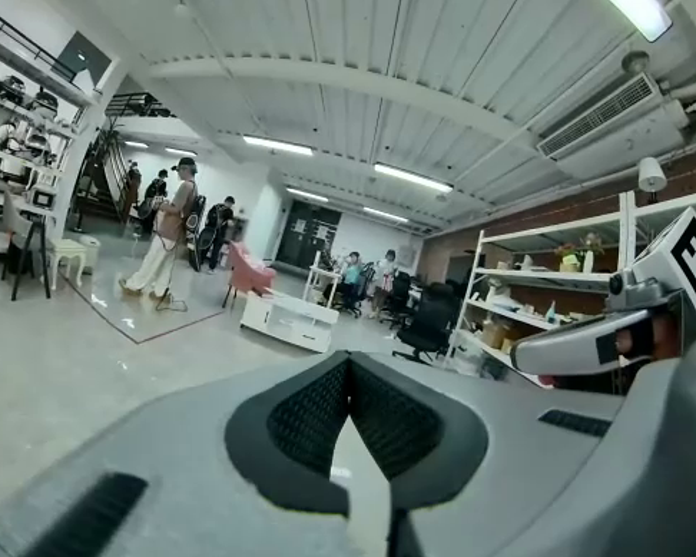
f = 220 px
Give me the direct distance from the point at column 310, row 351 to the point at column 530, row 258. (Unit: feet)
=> approximately 8.8 ft
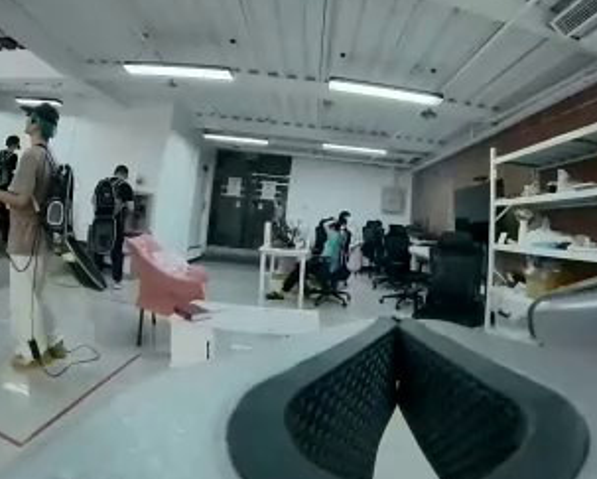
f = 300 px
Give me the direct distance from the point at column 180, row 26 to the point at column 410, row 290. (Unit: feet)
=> approximately 15.2 ft
